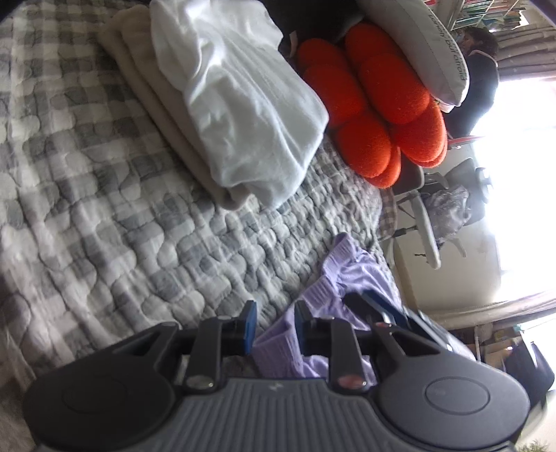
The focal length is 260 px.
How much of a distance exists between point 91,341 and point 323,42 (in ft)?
1.860

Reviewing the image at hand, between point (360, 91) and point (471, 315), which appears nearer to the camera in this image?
point (360, 91)

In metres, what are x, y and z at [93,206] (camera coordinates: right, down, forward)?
(-0.095, -0.020, 0.111)

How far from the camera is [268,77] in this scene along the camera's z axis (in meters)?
0.188

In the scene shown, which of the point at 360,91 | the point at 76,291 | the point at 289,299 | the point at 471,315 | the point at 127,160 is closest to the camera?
the point at 76,291

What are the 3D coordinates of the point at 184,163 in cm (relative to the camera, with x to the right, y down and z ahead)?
(-6.4, -5.7, 17.0)

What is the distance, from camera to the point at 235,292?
0.572ft

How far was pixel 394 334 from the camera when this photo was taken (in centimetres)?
8.2

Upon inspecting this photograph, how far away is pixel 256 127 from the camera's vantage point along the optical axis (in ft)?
0.505

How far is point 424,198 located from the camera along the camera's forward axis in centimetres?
145.7

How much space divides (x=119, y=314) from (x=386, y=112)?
18.71 inches

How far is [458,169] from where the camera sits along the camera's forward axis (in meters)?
1.414

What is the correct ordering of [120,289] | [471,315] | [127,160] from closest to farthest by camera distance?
[120,289], [127,160], [471,315]

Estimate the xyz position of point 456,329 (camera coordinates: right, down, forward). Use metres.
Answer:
(1.811, 0.841, 2.027)

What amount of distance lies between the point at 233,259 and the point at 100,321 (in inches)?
4.07

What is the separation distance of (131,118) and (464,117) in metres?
0.865

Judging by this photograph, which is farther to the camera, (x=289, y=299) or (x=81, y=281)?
(x=289, y=299)

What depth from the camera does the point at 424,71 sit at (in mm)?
310

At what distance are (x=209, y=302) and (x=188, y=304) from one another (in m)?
0.015

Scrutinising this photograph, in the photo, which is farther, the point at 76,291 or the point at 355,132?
the point at 355,132

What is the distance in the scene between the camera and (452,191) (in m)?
1.386

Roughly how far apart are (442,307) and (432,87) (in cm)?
252.2

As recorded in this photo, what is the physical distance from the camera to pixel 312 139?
0.190 meters
